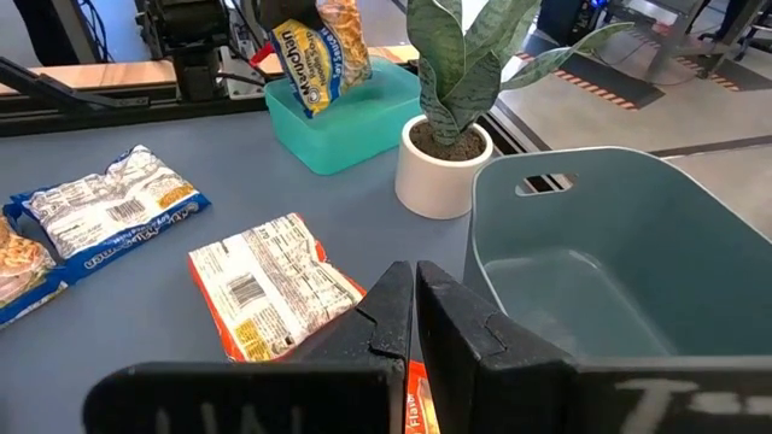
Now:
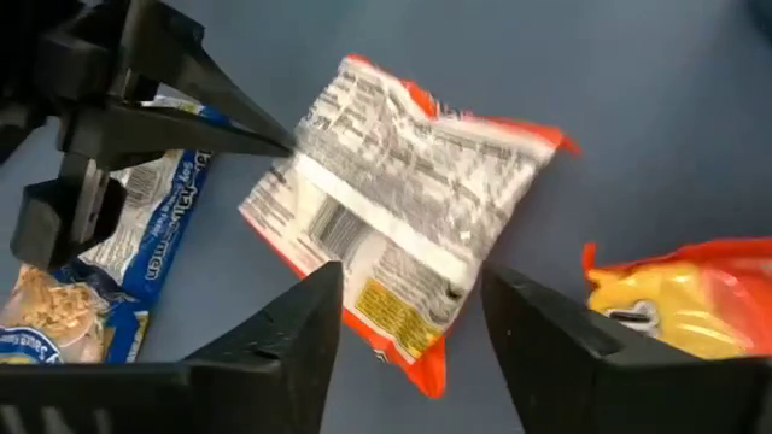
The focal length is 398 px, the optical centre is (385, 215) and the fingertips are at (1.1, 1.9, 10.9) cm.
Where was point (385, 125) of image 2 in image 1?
[296, 252]
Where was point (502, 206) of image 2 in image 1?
[329, 311]
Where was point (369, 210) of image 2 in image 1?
[268, 286]
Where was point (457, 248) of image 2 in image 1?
[302, 321]
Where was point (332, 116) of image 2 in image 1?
[271, 234]
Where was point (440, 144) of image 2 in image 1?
[318, 273]
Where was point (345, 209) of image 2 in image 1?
[255, 281]
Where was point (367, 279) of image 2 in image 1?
[247, 318]
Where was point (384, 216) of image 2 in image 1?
[274, 292]
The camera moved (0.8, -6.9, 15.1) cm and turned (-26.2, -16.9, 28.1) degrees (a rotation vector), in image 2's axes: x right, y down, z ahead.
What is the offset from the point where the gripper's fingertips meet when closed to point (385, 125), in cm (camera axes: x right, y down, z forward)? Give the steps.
In image 1: (296, 252)
Lens distortion: small
Corrected for the turn = (296, 252) rotated by (26.2, 16.9, -28.1) degrees = (394, 81)
Shift in y = 81 − 125 = -44 px
Pixels from centre = 81 − 215 = -134 px
Depth = (focal length × move down − pixels from centre × move ahead) ÷ shift = (398 × (-6.9) − (-134) × 15.1) ÷ (-44) = (-2746.2 − (-2023.4)) ÷ (-44) = -722.8 ÷ (-44) = 16.4 cm
Right of the camera = (x − centre x) × depth ÷ focal length = (385 − 385) × 16.4 ÷ 398 = 0.0 cm
Down from the camera = (y − centre y) × depth ÷ focal length = (125 − 215) × 16.4 ÷ 398 = -3.7 cm
Offset = (right, down, depth) − fingertips = (0.0, -3.7, 16.4) − (1.1, 1.9, 10.9) = (-1.1, -5.6, 5.5) cm
Between the fingers? no
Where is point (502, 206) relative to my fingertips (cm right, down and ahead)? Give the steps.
In image 1: (329, 311)
Lens distortion: small
Corrected for the turn = (329, 311) rotated by (26.2, 16.9, -28.1) degrees = (452, 118)
Shift in y = 118 − 206 = -88 px
Pixels from centre = 118 − 215 = -97 px
Depth = (focal length × move down − pixels from centre × move ahead) ÷ shift = (398 × (-6.9) − (-97) × 15.1) ÷ (-88) = (-2746.2 − (-1464.7)) ÷ (-88) = -1281.5 ÷ (-88) = 14.6 cm
Right of the camera = (x − centre x) × depth ÷ focal length = (502 − 385) × 14.6 ÷ 398 = 4.3 cm
Down from the camera = (y − centre y) × depth ÷ focal length = (206 − 215) × 14.6 ÷ 398 = -0.3 cm
Offset = (right, down, depth) − fingertips = (4.3, -0.3, 14.6) − (1.1, 1.9, 10.9) = (3.2, -2.2, 3.7) cm
Between the fingers? no
